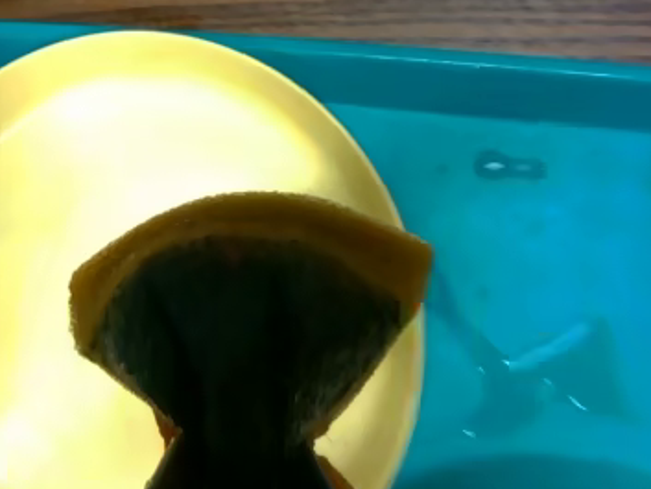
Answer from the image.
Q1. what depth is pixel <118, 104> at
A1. Close to 7.7 inches.

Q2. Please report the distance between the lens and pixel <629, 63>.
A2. 7.6 inches, roughly.

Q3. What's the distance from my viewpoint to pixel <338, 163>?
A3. I'd estimate 7.5 inches.

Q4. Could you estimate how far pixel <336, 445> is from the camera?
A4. 7.6 inches from the camera.

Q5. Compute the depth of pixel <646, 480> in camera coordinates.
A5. I'd estimate 7.6 inches.

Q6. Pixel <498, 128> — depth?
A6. Somewhere near 7.7 inches.

